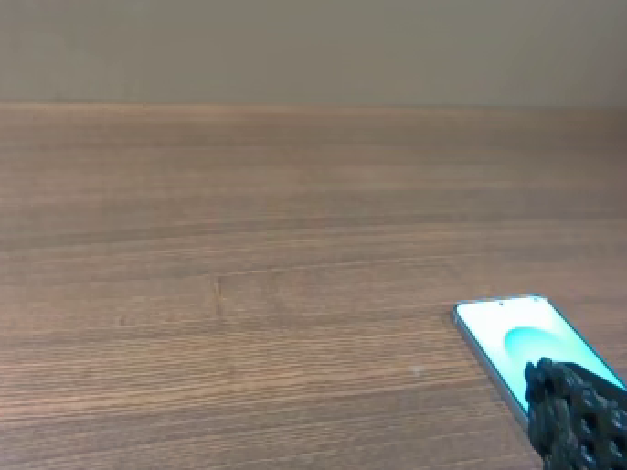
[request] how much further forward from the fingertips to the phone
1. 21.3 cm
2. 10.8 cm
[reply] 1
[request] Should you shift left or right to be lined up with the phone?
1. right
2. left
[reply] 1
